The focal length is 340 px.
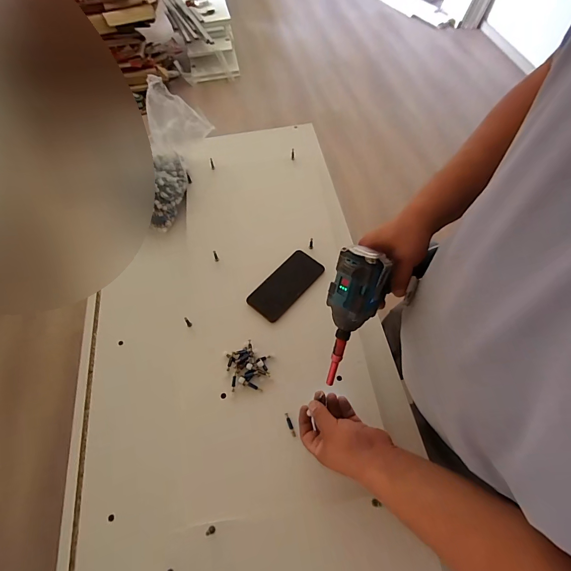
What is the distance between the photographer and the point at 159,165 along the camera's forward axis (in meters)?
0.837

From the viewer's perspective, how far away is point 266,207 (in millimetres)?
904

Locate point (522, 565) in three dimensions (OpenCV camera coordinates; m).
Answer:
(0.213, 0.251, 0.301)

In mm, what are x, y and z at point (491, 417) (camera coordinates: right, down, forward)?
(194, 124, 315)

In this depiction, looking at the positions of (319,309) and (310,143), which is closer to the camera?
(319,309)

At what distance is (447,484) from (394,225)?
31.9 cm

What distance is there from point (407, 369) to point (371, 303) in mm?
100

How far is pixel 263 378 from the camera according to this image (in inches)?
23.57

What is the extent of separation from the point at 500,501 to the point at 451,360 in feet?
0.527

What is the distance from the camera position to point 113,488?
595 mm

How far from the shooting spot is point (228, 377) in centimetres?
60.5

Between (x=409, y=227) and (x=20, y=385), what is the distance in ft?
7.032

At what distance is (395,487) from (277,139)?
0.863 m

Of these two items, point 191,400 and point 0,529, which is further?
point 0,529

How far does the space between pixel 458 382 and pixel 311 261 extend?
0.410 metres

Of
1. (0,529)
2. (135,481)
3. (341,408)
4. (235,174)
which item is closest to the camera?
(341,408)

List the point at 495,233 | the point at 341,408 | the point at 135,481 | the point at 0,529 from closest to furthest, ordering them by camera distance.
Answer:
the point at 495,233 → the point at 341,408 → the point at 135,481 → the point at 0,529

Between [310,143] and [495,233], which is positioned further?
[310,143]

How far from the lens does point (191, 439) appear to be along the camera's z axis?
2.301 feet

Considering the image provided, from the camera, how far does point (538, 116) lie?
29.5 centimetres

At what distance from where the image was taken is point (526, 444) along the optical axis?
0.279 meters

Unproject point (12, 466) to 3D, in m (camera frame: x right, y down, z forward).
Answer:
(-1.255, 0.831, 1.539)

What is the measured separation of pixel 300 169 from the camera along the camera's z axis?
910mm
